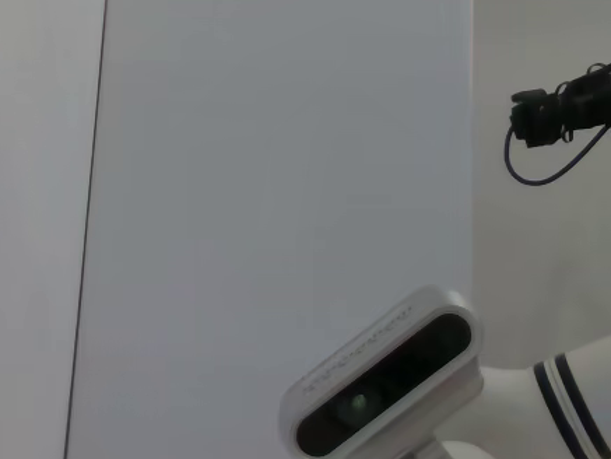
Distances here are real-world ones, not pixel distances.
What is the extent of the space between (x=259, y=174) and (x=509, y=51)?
142.7 centimetres

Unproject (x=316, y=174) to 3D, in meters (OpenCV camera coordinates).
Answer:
(0.011, -0.056, 0.867)

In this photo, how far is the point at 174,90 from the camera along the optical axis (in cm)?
91.1

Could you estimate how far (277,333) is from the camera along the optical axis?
83.2 cm

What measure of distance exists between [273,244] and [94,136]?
235 millimetres

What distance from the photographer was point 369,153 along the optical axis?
0.865 meters

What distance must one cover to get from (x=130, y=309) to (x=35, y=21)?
0.298m

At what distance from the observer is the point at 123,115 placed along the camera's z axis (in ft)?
2.990

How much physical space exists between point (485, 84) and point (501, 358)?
66.9 centimetres

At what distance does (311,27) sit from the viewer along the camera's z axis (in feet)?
2.971

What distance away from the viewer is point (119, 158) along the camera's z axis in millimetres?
900

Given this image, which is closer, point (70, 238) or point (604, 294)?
point (70, 238)

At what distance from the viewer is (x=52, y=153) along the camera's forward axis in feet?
2.716

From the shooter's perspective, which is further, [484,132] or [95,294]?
[484,132]

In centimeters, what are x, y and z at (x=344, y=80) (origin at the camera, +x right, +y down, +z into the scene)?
(4.0, -15.5, 88.7)

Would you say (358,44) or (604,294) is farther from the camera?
(604,294)

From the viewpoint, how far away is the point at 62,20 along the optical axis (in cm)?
85.8

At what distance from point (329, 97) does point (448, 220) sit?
0.178m

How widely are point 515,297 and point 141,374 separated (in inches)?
51.87

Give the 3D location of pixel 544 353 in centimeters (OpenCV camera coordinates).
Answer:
(53.0, 27.6, 195.3)

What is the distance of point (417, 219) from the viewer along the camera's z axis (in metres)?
0.841
